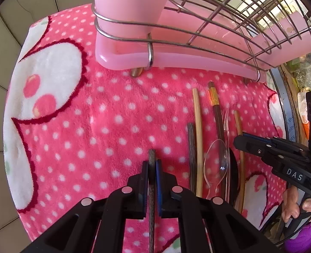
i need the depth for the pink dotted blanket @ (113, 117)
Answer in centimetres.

The pink dotted blanket @ (113, 117) sits about 11.6 centimetres away.

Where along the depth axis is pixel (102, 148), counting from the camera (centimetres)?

Around 11.3 centimetres.

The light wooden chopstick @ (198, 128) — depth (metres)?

It's 0.132 metres away.

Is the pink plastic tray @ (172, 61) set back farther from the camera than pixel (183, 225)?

Yes.

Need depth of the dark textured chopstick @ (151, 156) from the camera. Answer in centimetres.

It's roughly 11.9 centimetres from the lens.

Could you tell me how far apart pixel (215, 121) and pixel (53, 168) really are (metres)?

Just about 0.189 metres.

